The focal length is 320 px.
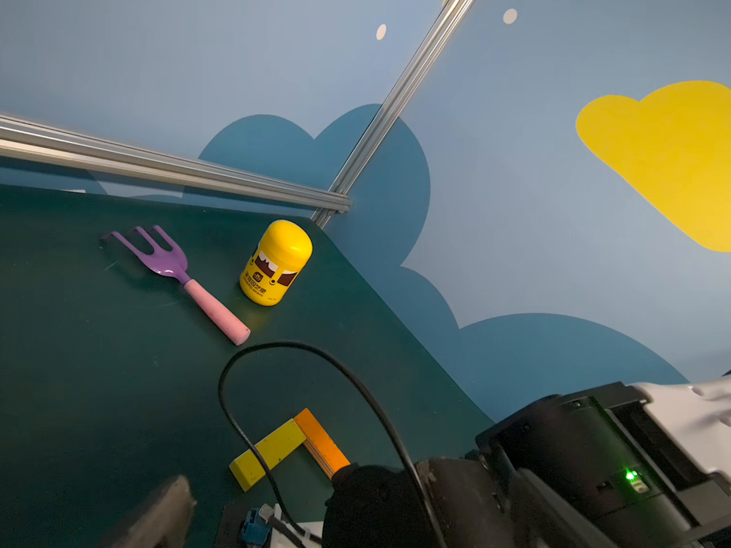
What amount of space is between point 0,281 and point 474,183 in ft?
2.398

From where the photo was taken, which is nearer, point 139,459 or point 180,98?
point 139,459

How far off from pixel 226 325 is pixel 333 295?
26.8 centimetres

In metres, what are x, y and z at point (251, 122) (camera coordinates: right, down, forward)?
(-0.190, -0.233, 0.535)

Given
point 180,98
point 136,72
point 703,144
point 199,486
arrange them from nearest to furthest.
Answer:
point 199,486, point 136,72, point 180,98, point 703,144

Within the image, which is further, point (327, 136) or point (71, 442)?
point (327, 136)

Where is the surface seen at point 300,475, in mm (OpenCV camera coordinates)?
(-71, 203, 333)

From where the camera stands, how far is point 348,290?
68.2cm

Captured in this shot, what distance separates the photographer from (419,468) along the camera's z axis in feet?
0.435

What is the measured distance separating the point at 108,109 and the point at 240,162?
0.206m

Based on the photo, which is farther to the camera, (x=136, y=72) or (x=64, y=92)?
(x=136, y=72)

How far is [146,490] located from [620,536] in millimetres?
306

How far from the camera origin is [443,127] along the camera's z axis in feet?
2.369

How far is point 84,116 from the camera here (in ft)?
1.216

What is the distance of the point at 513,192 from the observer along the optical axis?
67.8 cm

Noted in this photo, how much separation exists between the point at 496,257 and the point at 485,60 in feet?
1.216

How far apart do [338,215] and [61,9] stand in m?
0.588

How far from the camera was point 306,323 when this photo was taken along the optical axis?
0.515 metres

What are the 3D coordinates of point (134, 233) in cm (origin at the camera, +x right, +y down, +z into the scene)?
(-29.7, -4.8, 40.0)

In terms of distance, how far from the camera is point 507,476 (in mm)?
152

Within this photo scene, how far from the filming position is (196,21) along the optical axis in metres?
0.394

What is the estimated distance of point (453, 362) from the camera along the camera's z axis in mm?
755

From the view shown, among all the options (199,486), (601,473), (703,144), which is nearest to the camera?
(601,473)
